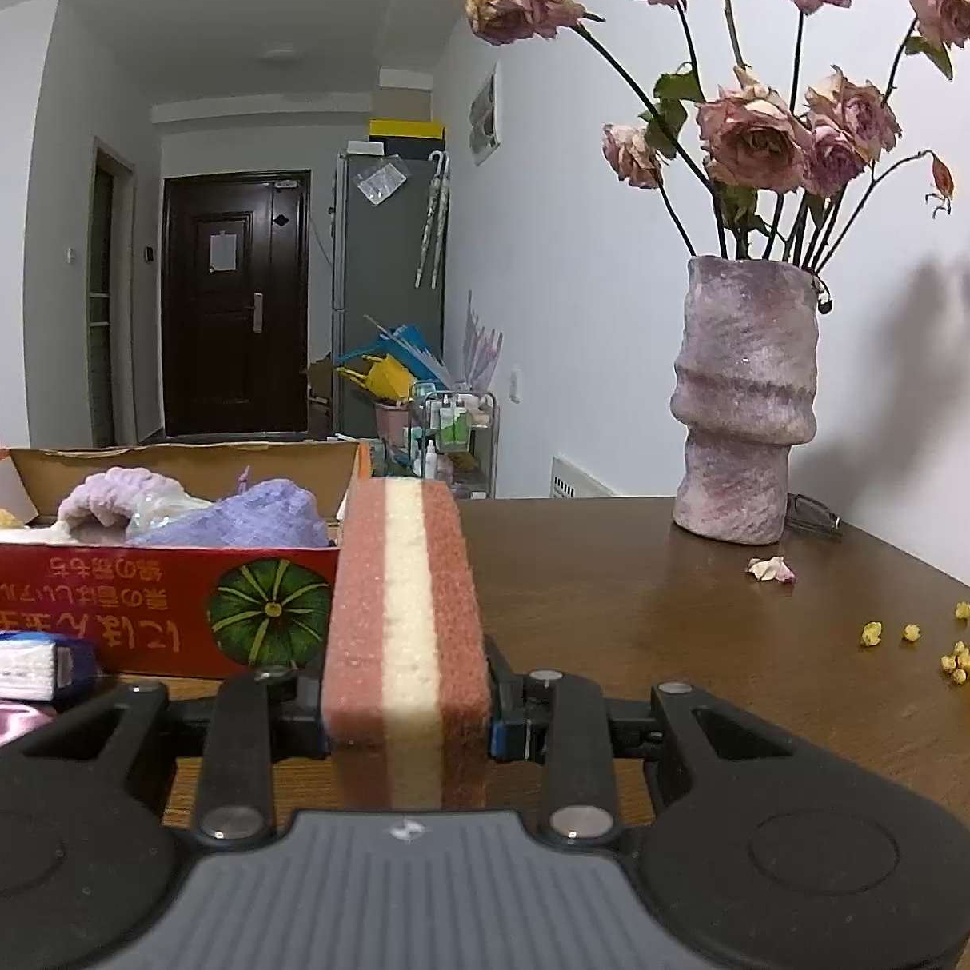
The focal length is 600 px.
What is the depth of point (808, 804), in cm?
5.1
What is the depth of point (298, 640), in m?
0.258
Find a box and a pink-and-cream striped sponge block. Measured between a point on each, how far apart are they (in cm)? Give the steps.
Box: at (89, 611), depth ≈ 24.7 cm
Pink-and-cream striped sponge block: at (405, 635), depth ≈ 11.0 cm
Offset in the image plane ≈ 15.1 cm
Depth offset = 24.7 - 11.0 = 13.7 cm
Total distance = sqrt(offset in the image plane^2 + depth offset^2) = sqrt(15.1^2 + 13.7^2) = 20.4 cm
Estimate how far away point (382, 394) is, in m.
2.533
